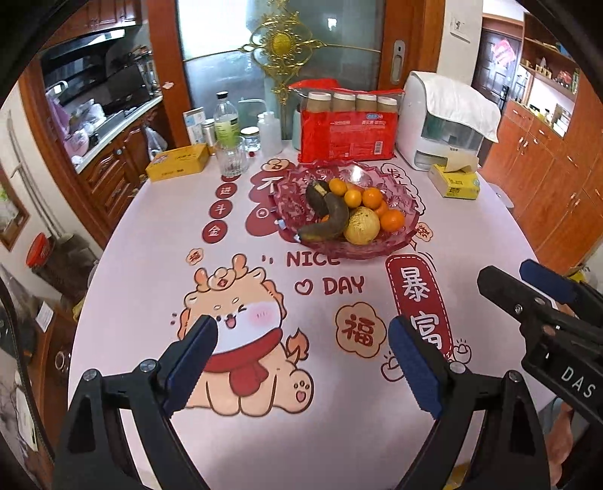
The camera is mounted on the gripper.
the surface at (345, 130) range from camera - 519 mm.
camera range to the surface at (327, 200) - 402 mm.
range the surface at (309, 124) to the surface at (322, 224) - 309 mm.
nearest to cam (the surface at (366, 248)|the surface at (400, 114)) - The surface at (366, 248).
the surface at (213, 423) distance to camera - 242 mm.
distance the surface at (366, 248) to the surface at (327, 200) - 111 mm.
